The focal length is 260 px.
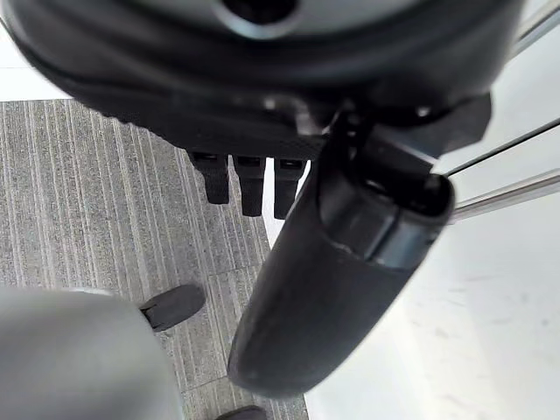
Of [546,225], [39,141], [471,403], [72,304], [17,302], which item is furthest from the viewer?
[39,141]

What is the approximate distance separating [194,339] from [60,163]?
0.464 meters

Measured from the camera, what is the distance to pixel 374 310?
0.062 m

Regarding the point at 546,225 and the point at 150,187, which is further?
the point at 150,187

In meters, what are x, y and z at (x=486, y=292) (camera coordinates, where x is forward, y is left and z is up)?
(0.167, -0.121, -0.045)

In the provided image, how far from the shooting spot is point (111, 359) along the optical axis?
16.5 centimetres

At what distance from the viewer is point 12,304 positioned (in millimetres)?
145

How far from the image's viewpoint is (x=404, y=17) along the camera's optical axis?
0.043 m

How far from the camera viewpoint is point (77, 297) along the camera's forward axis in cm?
18.3

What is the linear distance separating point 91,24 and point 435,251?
21.3 cm

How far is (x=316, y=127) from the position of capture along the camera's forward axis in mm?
60

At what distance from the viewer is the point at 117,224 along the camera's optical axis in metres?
0.568

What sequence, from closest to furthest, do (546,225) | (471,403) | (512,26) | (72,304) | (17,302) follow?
(512,26) → (546,225) → (17,302) → (72,304) → (471,403)

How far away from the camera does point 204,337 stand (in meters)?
0.585

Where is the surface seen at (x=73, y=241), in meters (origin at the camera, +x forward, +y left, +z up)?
(0.538, 0.442, -0.042)

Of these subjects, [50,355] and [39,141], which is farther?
[39,141]

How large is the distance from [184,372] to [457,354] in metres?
0.543

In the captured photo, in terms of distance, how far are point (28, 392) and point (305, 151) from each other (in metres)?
0.172

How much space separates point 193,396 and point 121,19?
2.201ft

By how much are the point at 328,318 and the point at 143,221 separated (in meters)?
0.623

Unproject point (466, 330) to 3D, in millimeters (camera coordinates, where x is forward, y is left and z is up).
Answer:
(188, -123, -77)

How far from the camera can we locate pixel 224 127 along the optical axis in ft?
0.204

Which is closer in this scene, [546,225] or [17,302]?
[546,225]
